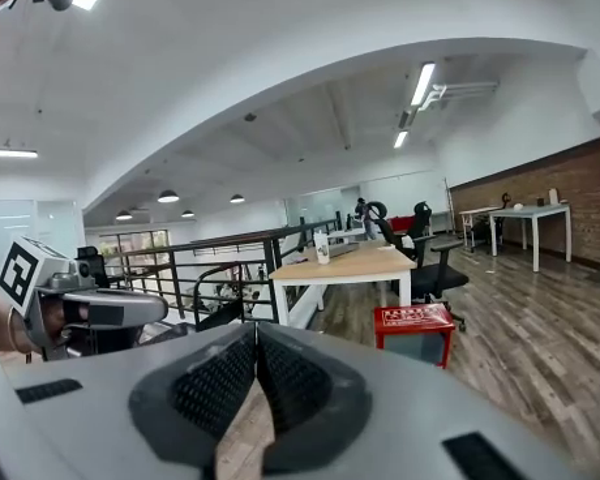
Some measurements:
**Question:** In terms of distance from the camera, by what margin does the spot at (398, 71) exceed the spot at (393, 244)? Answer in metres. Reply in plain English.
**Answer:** The camera's distance to the spot at (398, 71) is greater than its distance to the spot at (393, 244) by 1.33 meters.

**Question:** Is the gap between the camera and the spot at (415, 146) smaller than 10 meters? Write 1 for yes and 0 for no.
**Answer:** 1

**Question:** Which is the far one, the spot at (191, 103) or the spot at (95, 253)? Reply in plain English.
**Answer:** Of the spot at (191, 103) and the spot at (95, 253), the more distant from the viewpoint is the spot at (95, 253).

